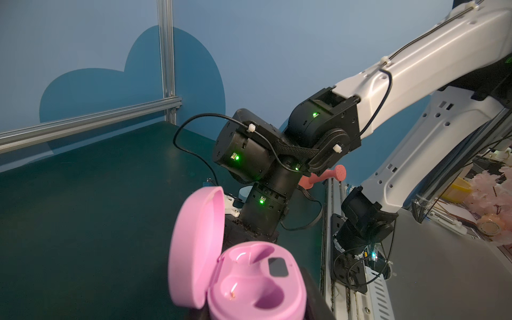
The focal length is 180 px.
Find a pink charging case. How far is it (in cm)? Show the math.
Pixel: (249, 282)
Endpoints: (169, 253), (290, 253)
Size in the image = 290 - 169 = 121 px
True size: about 5.2 cm
Depth = focal length * true size / size in the image = 180 * 5.2 / 121 = 7.7 cm
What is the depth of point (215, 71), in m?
0.627
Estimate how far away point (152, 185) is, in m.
0.451
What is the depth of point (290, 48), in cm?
52.7
